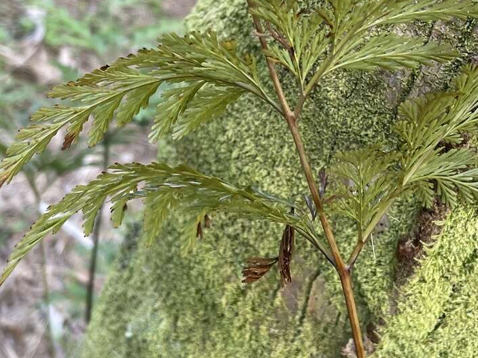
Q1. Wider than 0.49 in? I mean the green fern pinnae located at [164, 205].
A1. Yes.

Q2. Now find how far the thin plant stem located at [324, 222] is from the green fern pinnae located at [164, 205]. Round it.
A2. 2 in.

